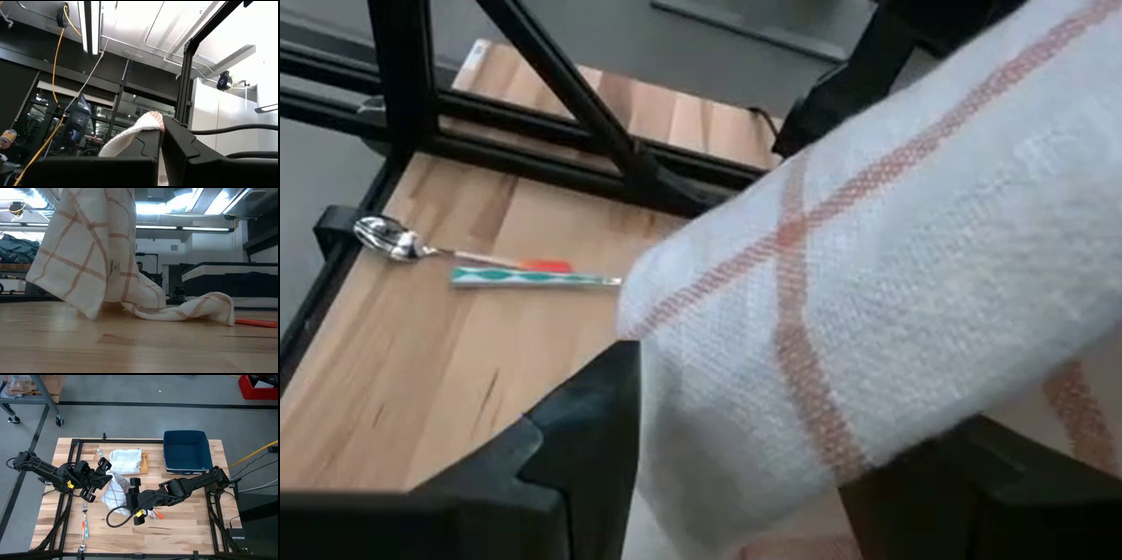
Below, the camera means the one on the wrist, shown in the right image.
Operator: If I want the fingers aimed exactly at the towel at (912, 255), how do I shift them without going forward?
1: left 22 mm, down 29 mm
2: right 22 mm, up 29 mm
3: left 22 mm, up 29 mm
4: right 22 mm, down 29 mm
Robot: 2
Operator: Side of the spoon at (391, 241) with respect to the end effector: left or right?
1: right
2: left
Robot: 2
